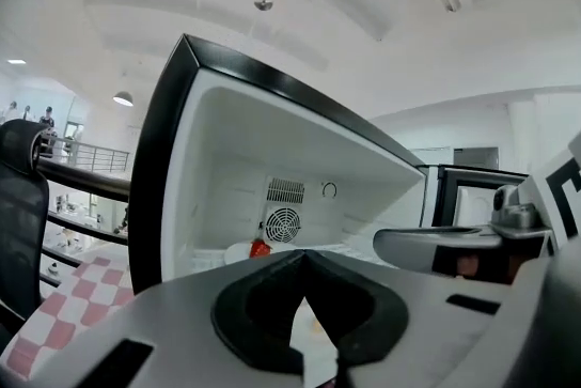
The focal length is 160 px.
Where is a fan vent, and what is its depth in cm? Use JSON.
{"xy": [281, 227], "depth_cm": 32.2}
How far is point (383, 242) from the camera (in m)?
0.115
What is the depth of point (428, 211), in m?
0.252
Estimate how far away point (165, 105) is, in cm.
6.8
